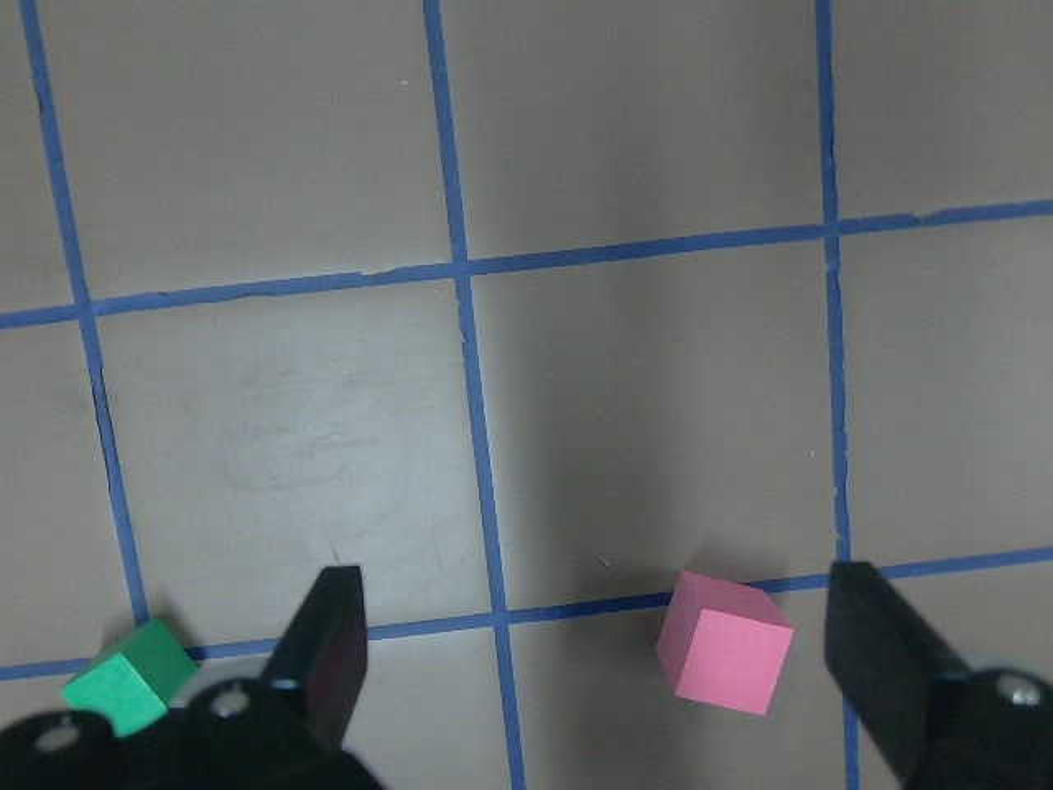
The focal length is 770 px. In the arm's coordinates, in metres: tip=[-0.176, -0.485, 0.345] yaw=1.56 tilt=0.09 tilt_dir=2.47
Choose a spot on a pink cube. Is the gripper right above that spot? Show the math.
Pink cube: at (726, 637)
Going straight down, the gripper lands at: (539, 381)
Error right in the image ≈ 0.112 m
Error up in the image ≈ -0.154 m
Image right, in the arm's axes = (cos(yaw), sin(yaw)) = (cos(1.56), sin(1.56)) = (0.011, 1.000)
Image up, in the arm's axes = (-sin(yaw), cos(yaw)) = (-1.000, 0.011)
Move = error right * image right + error up * image up = 0.112 * (0.011, 1.000) + (-0.154) * (-1.000, 0.011) = (0.155, 0.110) m
Goal = tip + move = (-0.176, -0.485) + (0.155, 0.110) = (-0.021, -0.375) m
Distance to move = sqrt(0.155^2 + 0.110^2) = 0.190 m
Lined up (within 0.02 m)? 0.190 >= 0.02, so no
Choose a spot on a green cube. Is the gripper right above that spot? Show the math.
Green cube: at (129, 683)
Going straight down, the gripper lands at: (539, 381)
Error right in the image ≈ -0.256 m
Error up in the image ≈ -0.177 m
Image right, in the arm's axes = (cos(yaw), sin(yaw)) = (cos(1.56), sin(1.56)) = (0.011, 1.000)
Image up, in the arm's axes = (-sin(yaw), cos(yaw)) = (-1.000, 0.011)
Move = error right * image right + error up * image up = -0.256 * (0.011, 1.000) + (-0.177) * (-1.000, 0.011) = (0.174, -0.258) m
Goal = tip + move = (-0.176, -0.485) + (0.174, -0.258) = (-0.002, -0.743) m
Distance to move = sqrt(0.174^2 + (-0.258)^2) = 0.311 m
Lined up (within 0.02 m)? 0.311 >= 0.02, so no
